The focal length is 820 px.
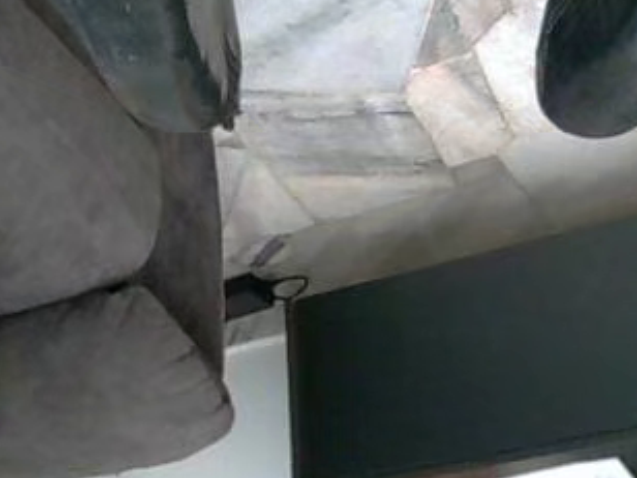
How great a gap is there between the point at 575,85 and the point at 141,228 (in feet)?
2.615

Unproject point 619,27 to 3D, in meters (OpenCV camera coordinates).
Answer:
(0.028, -0.020, 0.075)

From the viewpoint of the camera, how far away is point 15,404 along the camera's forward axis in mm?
856

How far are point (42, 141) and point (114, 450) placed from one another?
1.152 feet

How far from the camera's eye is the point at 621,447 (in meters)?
1.057

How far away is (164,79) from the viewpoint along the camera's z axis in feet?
0.273

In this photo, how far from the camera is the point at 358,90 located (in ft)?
3.954

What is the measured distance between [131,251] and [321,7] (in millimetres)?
422

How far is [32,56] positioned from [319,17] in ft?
1.464

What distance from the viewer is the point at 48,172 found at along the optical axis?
747 mm

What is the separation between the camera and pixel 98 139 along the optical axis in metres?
0.806

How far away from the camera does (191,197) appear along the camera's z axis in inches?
39.45

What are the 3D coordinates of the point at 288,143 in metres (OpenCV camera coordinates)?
(-0.046, -0.153, 1.305)

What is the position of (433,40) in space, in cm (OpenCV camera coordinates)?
(16.0, -27.6, 112.3)

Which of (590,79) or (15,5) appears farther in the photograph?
(15,5)

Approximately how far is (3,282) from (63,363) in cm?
10.3

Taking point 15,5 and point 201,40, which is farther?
point 15,5

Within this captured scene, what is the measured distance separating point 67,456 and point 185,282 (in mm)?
216

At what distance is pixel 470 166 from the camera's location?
1387mm

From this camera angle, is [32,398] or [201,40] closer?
[201,40]

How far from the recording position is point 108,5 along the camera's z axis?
0.069 metres
